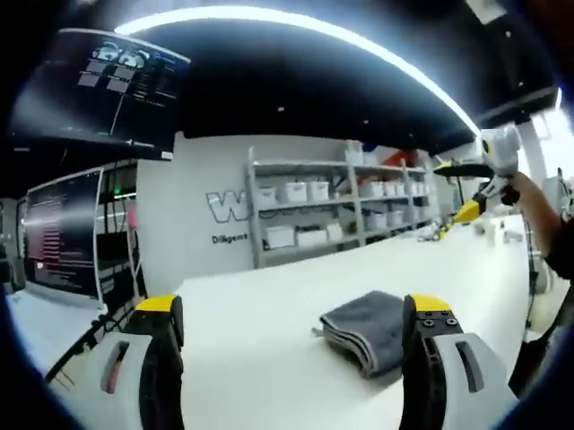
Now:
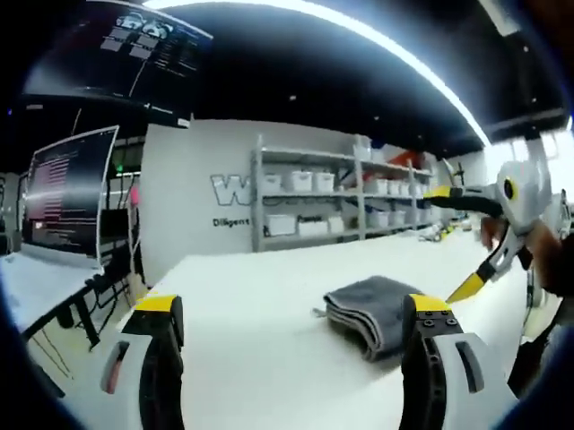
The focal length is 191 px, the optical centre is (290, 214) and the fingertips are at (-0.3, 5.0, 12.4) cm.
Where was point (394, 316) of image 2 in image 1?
[389, 335]
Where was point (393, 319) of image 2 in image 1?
[387, 338]
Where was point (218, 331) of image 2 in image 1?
[219, 355]
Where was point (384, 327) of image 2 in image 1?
[377, 348]
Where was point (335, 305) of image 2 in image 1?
[331, 327]
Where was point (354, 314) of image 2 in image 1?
[348, 337]
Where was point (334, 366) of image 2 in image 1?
[331, 384]
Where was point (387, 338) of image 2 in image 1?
[380, 359]
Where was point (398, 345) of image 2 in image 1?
[392, 362]
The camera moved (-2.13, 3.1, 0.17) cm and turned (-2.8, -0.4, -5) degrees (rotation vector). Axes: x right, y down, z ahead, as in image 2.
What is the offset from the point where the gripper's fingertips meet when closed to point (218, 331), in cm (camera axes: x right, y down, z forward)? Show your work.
In image 1: (219, 355)
Lens distortion: too large to triangulate
Estimated depth ≈ 28.5 cm
Right of the camera ≈ -13.2 cm
Down from the camera ≈ 21.4 cm
Offset = (right, down, depth) - fingertips = (-13.2, 21.4, 28.5) - (-0.3, 5.0, 12.4) = (-12.9, 16.4, 16.1) cm
Is that point where the fingertips would close? no
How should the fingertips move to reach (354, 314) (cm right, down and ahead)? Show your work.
In image 1: (348, 337)
Lens distortion: noticeable, but triangulation still works here
Corrected for the turn = (348, 337) rotated by (2.8, 0.4, 5) degrees = (337, 329)
Parallax in x = 337 - 354 = -17 px
Pixels from centre = 337 - 290 = 47 px
Depth = (focal length × move right - pixels from centre × move ahead) / parallax = (191 × (-2.13) - 47 × 0.17) / (-17) = (-406.83 - 7.99) / (-17) = -414.82 / (-17) = 24.4 cm
Right of the camera ≈ 9.5 cm
Down from the camera ≈ 14.9 cm
Offset = (right, down, depth) - fingertips = (9.5, 14.9, 24.4) - (-0.3, 5.0, 12.4) = (9.8, 9.9, 12.0) cm
Is that point where the fingertips would close? no
